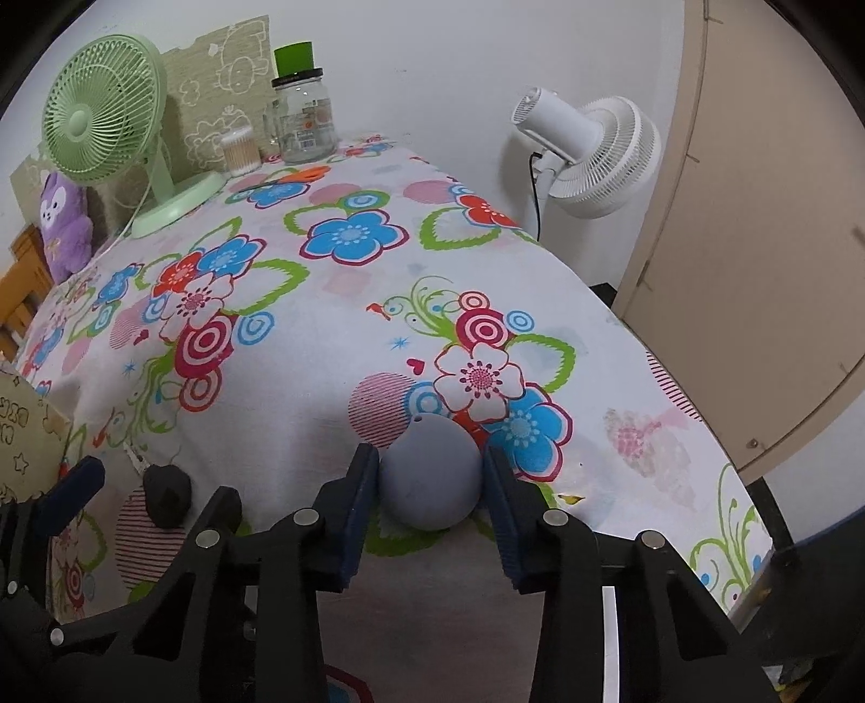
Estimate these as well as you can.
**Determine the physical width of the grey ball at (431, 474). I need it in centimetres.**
4

